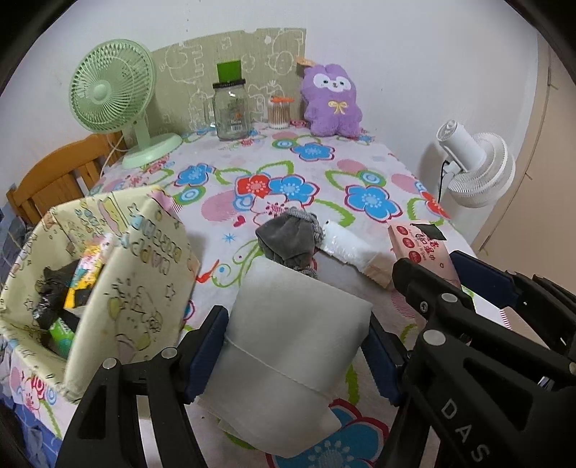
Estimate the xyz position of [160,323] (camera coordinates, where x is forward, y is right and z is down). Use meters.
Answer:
(0.130, -0.091, 0.050)

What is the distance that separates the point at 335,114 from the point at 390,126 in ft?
0.93

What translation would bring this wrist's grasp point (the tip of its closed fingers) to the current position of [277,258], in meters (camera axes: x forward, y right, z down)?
(0.063, -0.011, -0.029)

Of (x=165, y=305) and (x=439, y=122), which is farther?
(x=439, y=122)

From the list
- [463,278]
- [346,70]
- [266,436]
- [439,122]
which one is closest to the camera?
[266,436]

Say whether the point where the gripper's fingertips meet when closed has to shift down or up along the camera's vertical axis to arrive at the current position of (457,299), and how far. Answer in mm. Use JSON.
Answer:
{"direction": "up", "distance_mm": 17}

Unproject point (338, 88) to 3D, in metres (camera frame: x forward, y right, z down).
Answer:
(0.396, 0.109, -0.372)

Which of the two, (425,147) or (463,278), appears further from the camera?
(425,147)

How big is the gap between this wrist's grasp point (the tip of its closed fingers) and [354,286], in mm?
88

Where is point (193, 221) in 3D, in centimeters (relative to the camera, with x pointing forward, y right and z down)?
(25.7, -12.1, -3.7)

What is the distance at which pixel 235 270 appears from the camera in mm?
208

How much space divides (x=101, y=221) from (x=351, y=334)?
0.22 m

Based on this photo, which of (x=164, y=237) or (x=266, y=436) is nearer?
(x=266, y=436)

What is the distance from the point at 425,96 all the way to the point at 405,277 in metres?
0.73

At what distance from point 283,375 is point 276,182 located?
0.27 meters

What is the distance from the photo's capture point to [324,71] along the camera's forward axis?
0.41 m

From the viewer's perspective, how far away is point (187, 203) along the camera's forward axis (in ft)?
0.93

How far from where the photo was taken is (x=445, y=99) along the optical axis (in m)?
0.47

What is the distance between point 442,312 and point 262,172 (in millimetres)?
320

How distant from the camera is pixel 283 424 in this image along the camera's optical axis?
0.263 feet

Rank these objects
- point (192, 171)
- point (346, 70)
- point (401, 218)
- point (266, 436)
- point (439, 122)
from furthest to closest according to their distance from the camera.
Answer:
point (439, 122) → point (346, 70) → point (192, 171) → point (401, 218) → point (266, 436)

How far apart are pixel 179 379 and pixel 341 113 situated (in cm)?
51.7

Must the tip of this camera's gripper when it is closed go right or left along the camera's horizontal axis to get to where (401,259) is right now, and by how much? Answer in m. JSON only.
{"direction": "right", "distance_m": 0.059}

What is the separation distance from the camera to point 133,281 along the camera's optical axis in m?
0.10

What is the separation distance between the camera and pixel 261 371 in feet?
0.29

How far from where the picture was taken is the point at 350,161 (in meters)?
0.36

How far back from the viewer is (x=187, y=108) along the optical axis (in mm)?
470
